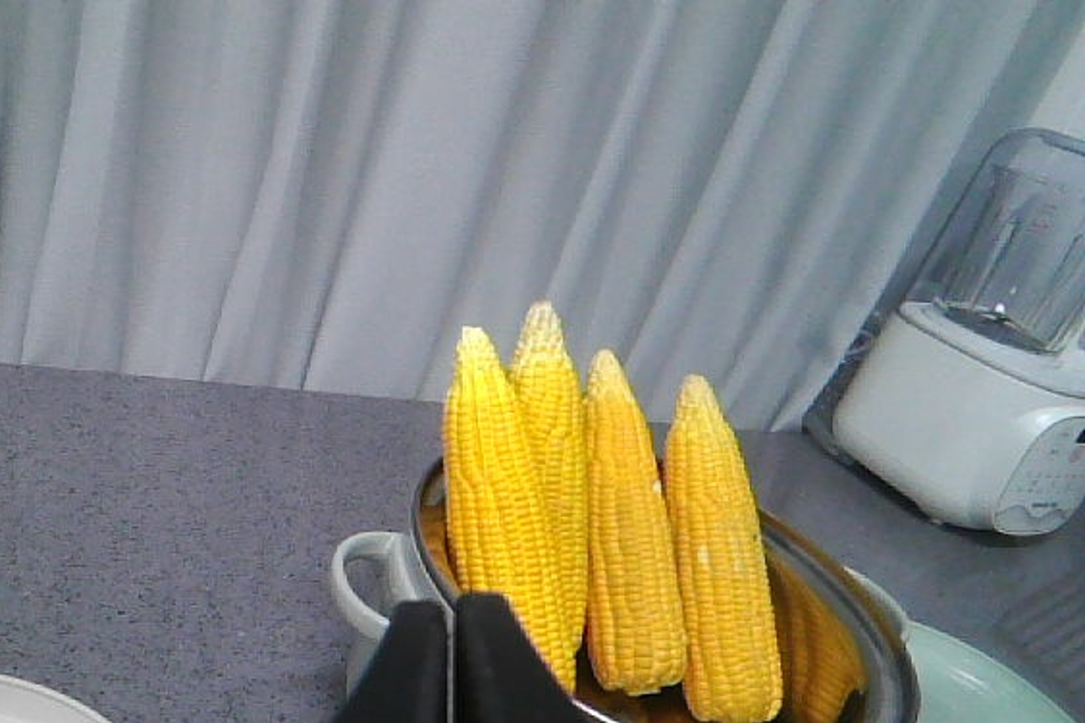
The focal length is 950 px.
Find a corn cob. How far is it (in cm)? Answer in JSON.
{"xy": [731, 685], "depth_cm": 46.9}
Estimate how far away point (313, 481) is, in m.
0.682
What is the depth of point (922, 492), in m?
0.924
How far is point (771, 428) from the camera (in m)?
1.040
